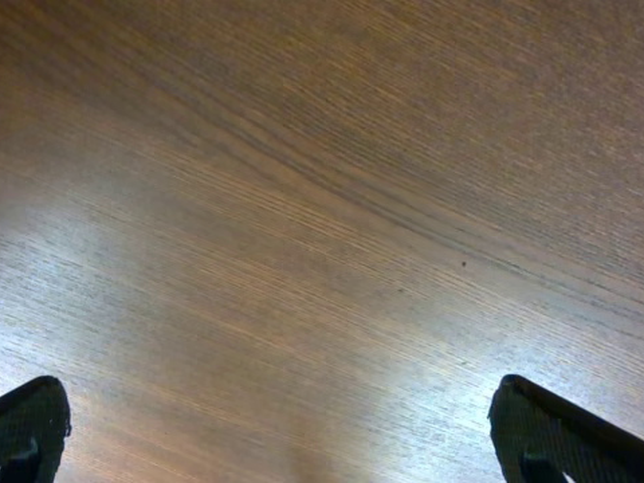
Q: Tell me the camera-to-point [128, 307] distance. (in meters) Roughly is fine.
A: About 0.27m.
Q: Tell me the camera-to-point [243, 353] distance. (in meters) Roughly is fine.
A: About 0.28m.
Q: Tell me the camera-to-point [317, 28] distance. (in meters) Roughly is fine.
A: About 0.21m.
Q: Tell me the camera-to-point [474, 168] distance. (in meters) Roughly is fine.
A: About 0.24m.
